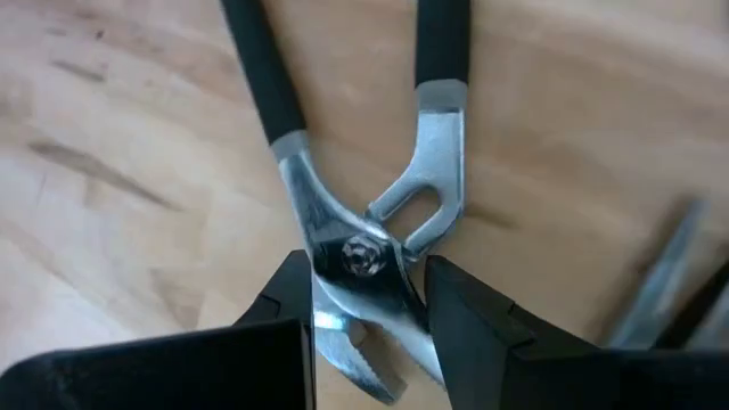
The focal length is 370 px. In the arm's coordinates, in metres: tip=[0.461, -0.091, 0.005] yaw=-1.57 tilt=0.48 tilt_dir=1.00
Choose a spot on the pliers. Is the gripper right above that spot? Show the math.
Pliers: at (366, 254)
Where the gripper would land: (401, 273)
Error right in the picture ≈ -0.011 m
Error up in the picture ≈ 0.005 m
Picture right, in the arm's axes = (cos(yaw), sin(yaw)) = (cos(-1.57), sin(-1.57)) = (0.001, -1.000)
Picture up, in the arm's axes = (-sin(yaw), cos(yaw)) = (1.000, 0.001)
Move = error right * picture right + error up * picture up = -0.011 * (0.001, -1.000) + 0.005 * (1.000, 0.001) = (0.005, 0.011) m
New position = tip + move = (0.461, -0.091) + (0.005, 0.011) = (0.466, -0.080) m
Length of the move = sqrt(0.005^2 + 0.011^2) = 0.012 m
Lined up (within 0.02 m)? 0.012 < 0.02, so yes
